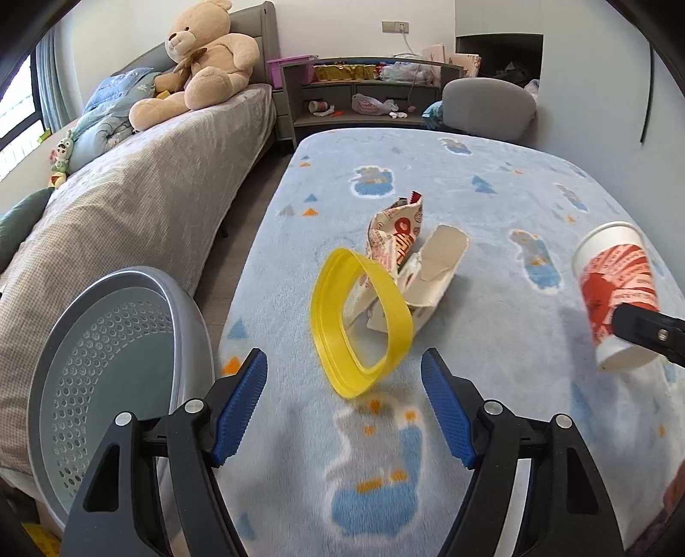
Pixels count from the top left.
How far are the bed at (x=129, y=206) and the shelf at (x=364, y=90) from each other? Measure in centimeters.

The segment joining the bed at (x=129, y=206) and the shelf at (x=364, y=90) has a length of 130.4 centimeters.

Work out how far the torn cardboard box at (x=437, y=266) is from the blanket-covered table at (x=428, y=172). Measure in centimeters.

The distance of the torn cardboard box at (x=437, y=266) from the blanket-covered table at (x=428, y=172) is about 23.3 centimeters.

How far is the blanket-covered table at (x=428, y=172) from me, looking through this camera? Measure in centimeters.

The scene depth at the blanket-covered table at (x=428, y=172) is 31.7 centimeters.

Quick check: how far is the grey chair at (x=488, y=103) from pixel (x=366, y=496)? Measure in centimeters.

distance from the grey chair at (x=488, y=103) to pixel (x=366, y=496) is roughly 96.2 centimeters

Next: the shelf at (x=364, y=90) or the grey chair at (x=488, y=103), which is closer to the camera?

Of the shelf at (x=364, y=90) and the grey chair at (x=488, y=103), the shallower in depth is the grey chair.

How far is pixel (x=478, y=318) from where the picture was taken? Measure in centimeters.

The depth of pixel (x=478, y=318) is 17.2 centimeters.

